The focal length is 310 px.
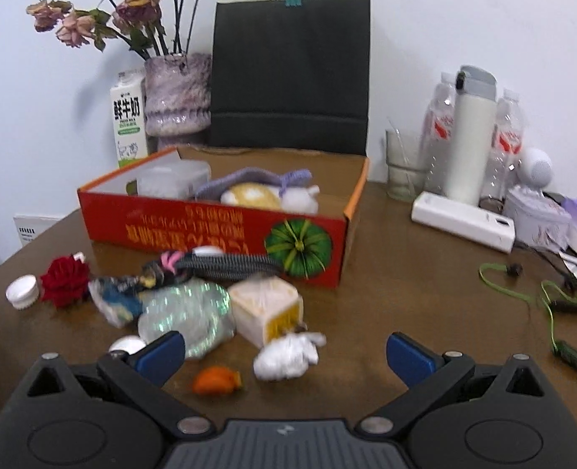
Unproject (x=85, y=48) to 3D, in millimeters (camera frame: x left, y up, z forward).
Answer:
(510, 488, 562)

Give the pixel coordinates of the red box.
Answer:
(219, 226)

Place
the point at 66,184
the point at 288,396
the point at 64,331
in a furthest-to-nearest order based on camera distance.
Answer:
1. the point at 66,184
2. the point at 64,331
3. the point at 288,396

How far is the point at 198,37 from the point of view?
522 mm

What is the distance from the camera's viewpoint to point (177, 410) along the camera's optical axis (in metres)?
0.057

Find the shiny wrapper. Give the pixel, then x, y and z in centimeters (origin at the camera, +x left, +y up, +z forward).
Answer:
(188, 314), at (6.3, -5.0, 18.4)

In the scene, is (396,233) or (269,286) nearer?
(269,286)

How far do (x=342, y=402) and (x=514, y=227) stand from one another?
1.209 ft

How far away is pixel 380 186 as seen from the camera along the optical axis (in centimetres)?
54.7

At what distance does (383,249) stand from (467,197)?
194 millimetres

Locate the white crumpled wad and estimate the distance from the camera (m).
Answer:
[288, 356], 0.178 m

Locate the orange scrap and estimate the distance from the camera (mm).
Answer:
(217, 380), 169 mm

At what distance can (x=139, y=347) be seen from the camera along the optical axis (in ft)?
0.632

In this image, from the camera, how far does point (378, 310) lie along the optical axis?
0.819 ft

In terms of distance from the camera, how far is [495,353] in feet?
0.645

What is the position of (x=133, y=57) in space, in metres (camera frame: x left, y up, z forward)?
(0.350, 0.413, 0.562)

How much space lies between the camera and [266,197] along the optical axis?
32.4 cm

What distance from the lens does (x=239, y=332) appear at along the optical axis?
225mm

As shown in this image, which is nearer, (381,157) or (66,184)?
(381,157)

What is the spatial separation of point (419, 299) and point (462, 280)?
0.067 metres

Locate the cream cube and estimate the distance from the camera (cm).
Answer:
(267,310), 20.2 cm

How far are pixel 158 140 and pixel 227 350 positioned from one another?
45.9 cm
